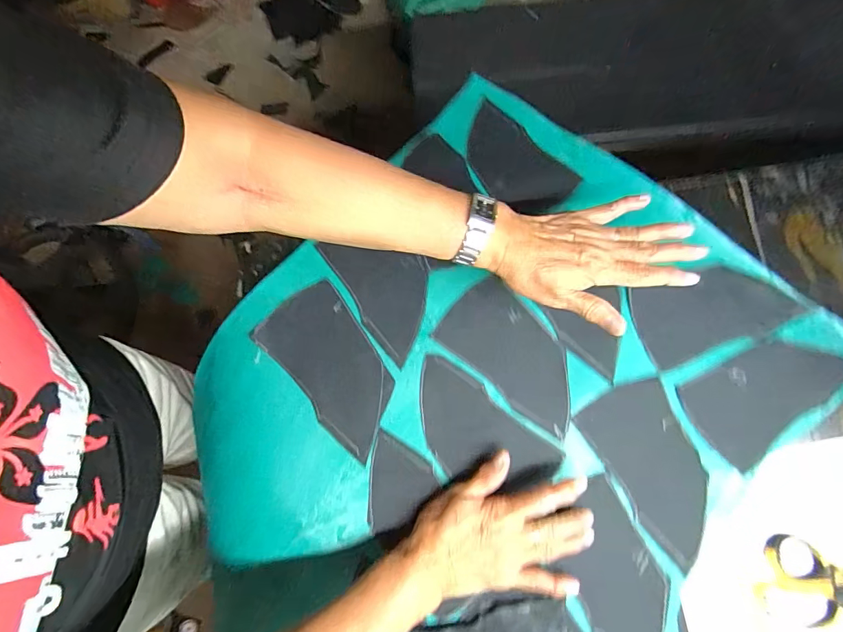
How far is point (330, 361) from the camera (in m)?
0.43
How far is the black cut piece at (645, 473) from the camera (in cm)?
40.4
